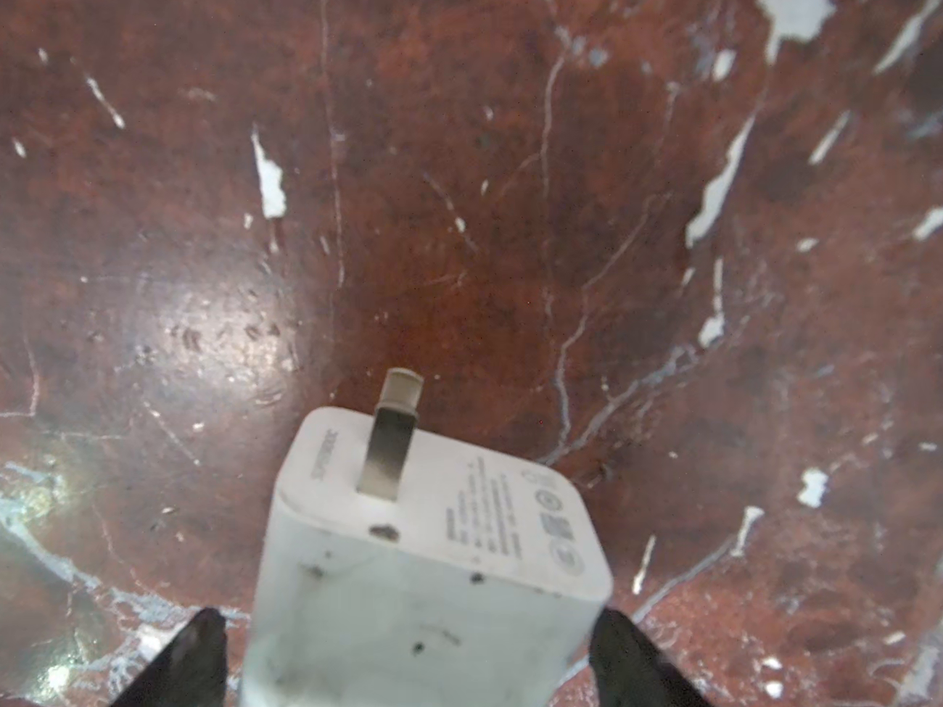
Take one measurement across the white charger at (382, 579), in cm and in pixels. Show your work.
Real size ~ 5.2 cm
Edge pixels: (262, 558), (596, 617)
Size in pixels = sqrt((596 - 262)**2 + (617 - 558)**2) = 339 px
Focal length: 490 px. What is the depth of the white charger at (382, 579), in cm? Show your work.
Distance = focal length * real size / size in pixels = 490 * 5.2 / 339 = 7.5 cm
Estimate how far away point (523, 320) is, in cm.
9.0
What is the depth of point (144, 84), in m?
0.080
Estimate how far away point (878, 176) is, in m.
0.078
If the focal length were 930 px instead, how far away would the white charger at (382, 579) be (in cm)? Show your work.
Distance = focal length * real size / size in pixels = 930 * 5.2 / 339 = 14.3 cm
